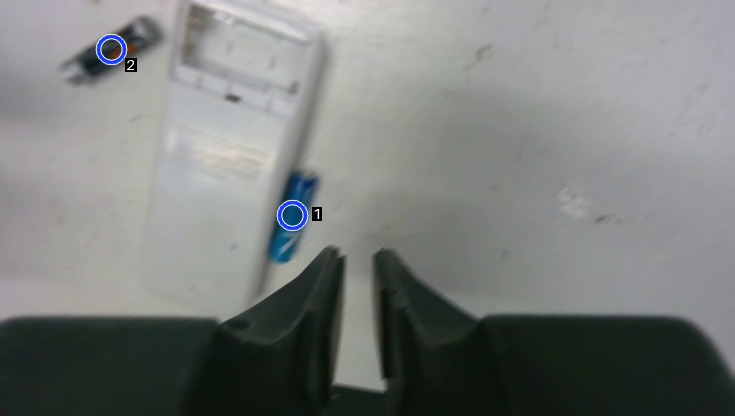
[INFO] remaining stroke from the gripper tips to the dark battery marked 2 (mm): 59
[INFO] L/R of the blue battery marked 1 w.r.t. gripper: left
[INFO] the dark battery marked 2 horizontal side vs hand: left
